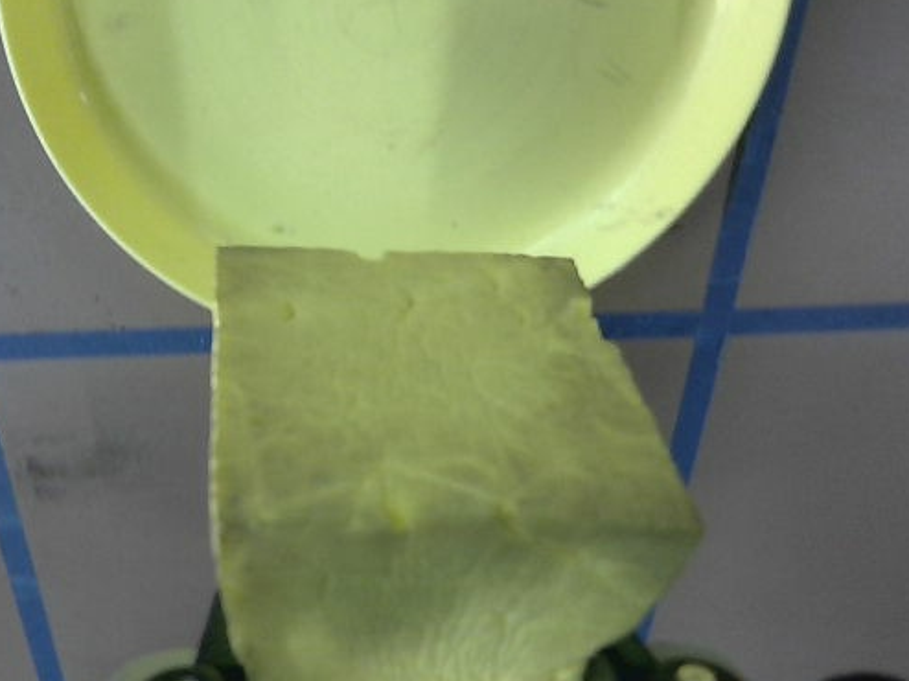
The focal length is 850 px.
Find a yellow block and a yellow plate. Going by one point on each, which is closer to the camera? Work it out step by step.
Yellow block: pixel (424, 468), depth ≈ 11.0 cm
Yellow plate: pixel (387, 26), depth ≈ 21.0 cm
Comparison: 11.0 < 21.0
Closer to the camera: yellow block
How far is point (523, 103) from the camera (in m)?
0.220
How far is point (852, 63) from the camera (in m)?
0.219
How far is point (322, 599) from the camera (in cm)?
11.1
